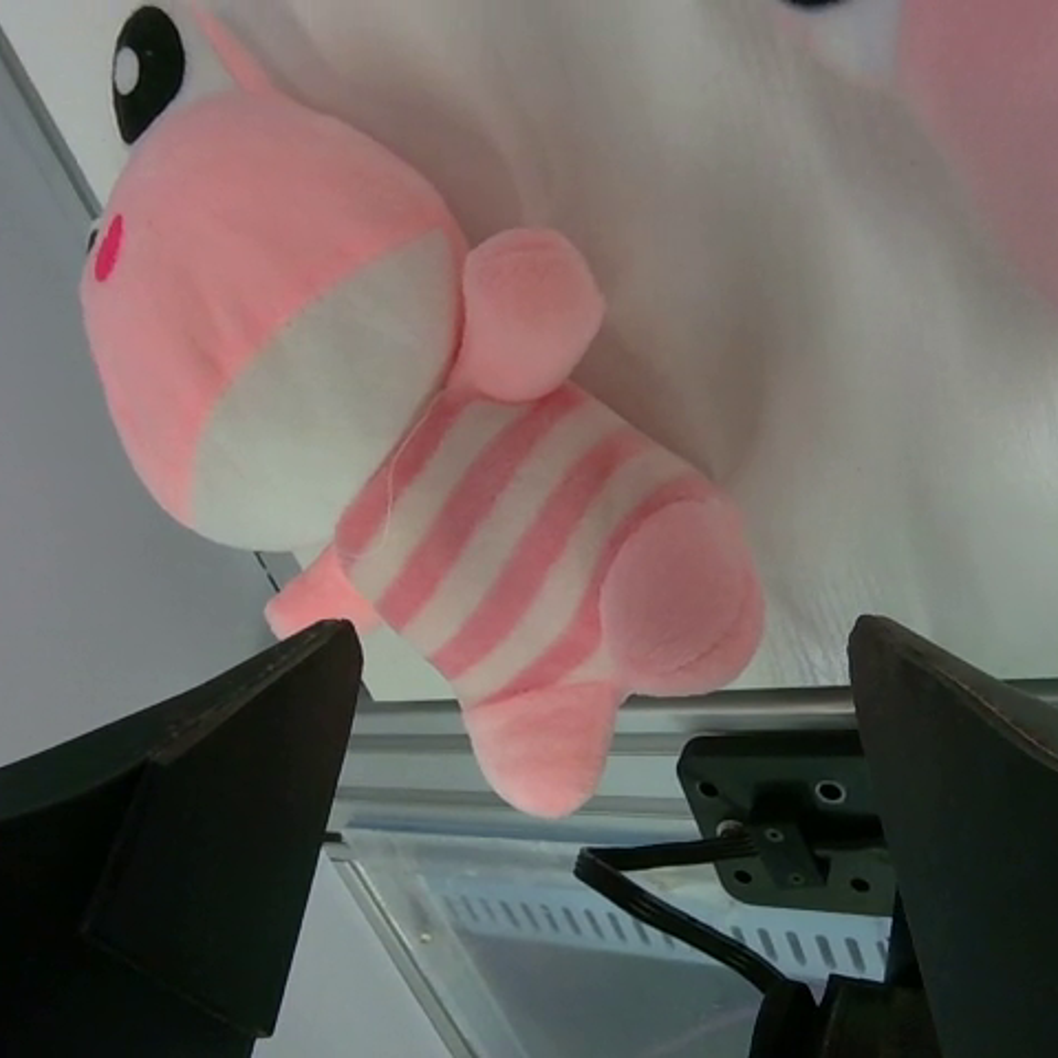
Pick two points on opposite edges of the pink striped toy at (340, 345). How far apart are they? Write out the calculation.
Actual size ≈ 17.8 cm
Edge pixels: (117, 102), (658, 693)
Size in pixels = √((658 - 117)² + (693 - 102)²) = 801 px
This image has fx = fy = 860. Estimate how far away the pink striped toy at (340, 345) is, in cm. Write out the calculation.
Distance = focal length · actual size / size in pixels = 860 · 17.8 / 801 = 19.1 cm
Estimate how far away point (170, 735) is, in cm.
9.4
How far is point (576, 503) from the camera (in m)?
0.184
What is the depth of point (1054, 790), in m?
0.080
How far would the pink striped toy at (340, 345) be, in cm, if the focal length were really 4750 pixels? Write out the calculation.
Distance = focal length · actual size / size in pixels = 4750 · 17.8 / 801 = 105.6 cm
